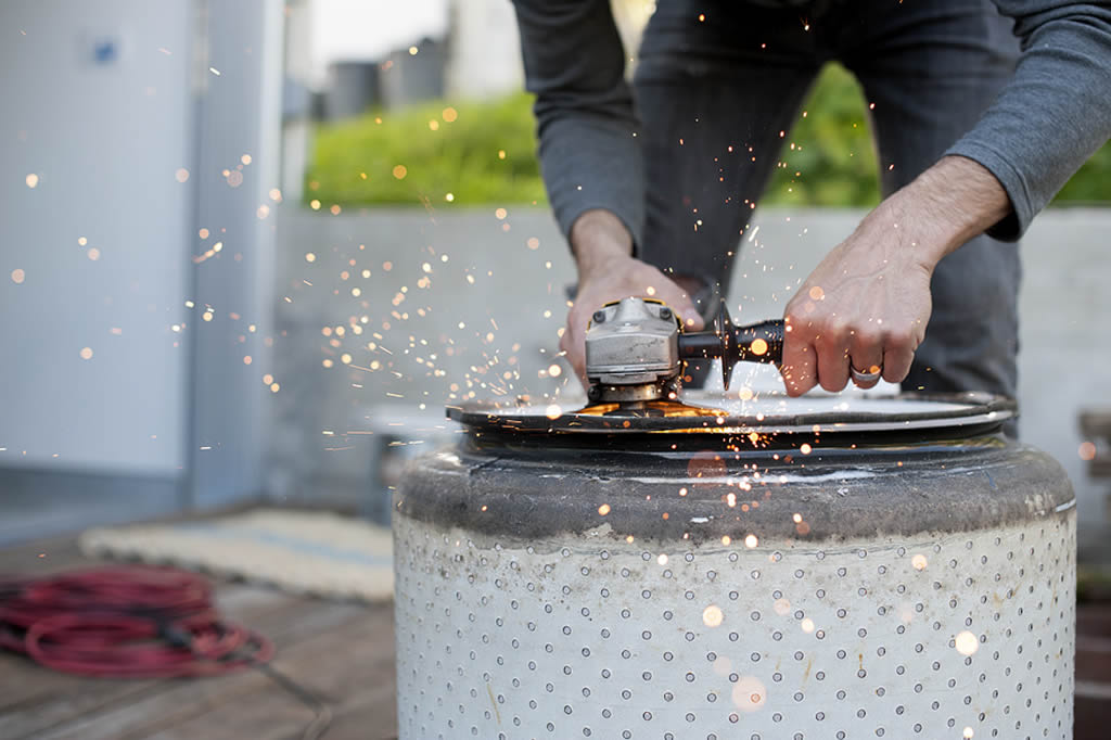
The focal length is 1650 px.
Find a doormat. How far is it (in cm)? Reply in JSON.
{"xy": [265, 551], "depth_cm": 259.8}
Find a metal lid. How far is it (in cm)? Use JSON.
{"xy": [750, 413], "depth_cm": 123.4}
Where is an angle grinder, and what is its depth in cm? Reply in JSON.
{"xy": [663, 352], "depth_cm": 120.3}
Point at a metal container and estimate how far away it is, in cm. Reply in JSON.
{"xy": [738, 573], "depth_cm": 109.5}
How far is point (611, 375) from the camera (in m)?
1.210
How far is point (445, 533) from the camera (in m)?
1.174
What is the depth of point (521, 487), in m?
1.150
